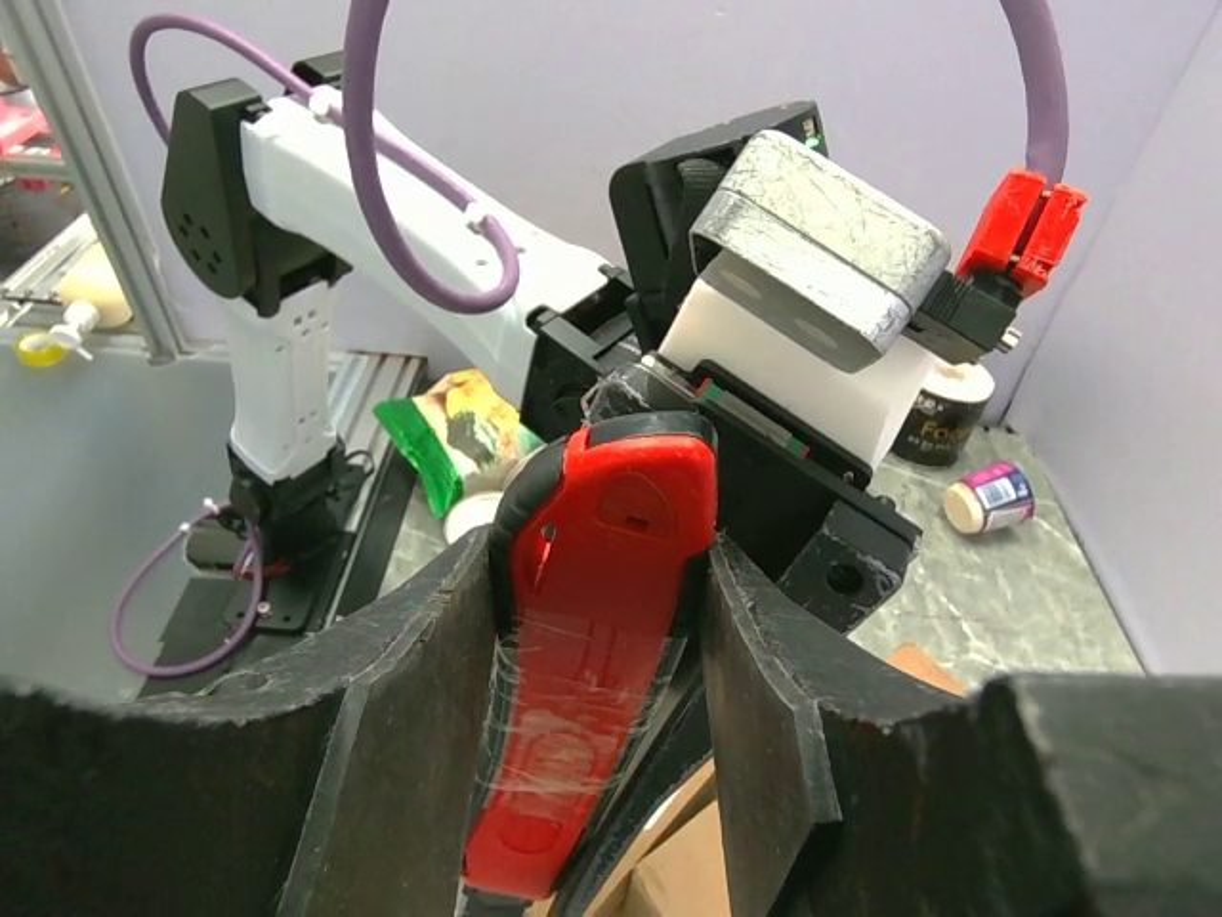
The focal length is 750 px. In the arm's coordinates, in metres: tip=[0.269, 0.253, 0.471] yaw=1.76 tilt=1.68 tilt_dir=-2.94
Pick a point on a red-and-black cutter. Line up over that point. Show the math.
Red-and-black cutter: pixel (600, 539)
Going straight down, the gripper lands at: (598, 547)
Offset right in the picture: about 0.000 m
Offset up in the picture: about -0.013 m
Picture right, in the arm's axes = (cos(yaw), sin(yaw)) = (cos(1.76), sin(1.76)) = (-0.188, 0.982)
Picture up, in the arm's axes = (-sin(yaw), cos(yaw)) = (-0.982, -0.188)
Move = offset right * picture right + offset up * picture up = 0.000 * (-0.188, 0.982) + (-0.013) * (-0.982, -0.188) = (0.013, 0.002) m
Goal = tip + move = (0.269, 0.253) + (0.013, 0.002) = (0.282, 0.255) m
Distance to move = sqrt(0.013^2 + 0.002^2) = 0.013 m
Lined up already (within 0.02 m)? 0.013 < 0.02, so yes
